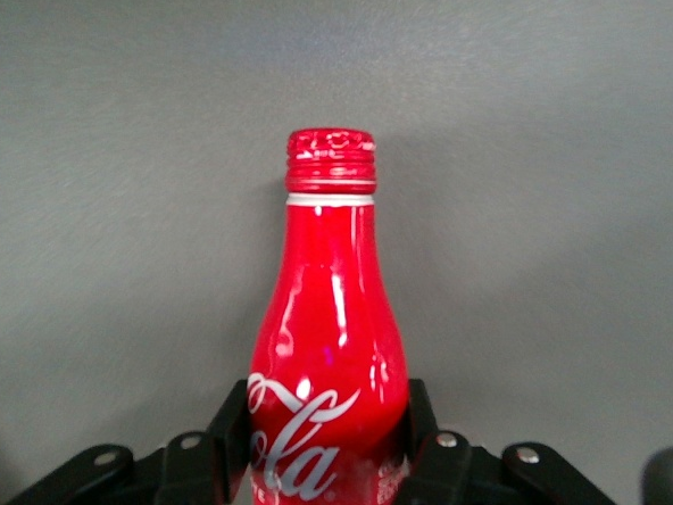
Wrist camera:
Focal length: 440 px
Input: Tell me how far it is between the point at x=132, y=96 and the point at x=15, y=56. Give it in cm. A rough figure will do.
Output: 4
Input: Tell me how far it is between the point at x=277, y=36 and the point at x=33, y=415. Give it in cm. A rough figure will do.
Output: 19
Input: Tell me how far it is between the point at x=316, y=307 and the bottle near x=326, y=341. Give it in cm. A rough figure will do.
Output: 1
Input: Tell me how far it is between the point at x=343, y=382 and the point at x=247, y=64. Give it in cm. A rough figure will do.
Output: 13
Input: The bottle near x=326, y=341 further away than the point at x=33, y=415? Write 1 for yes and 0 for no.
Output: 0
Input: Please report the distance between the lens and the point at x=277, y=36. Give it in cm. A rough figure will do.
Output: 17
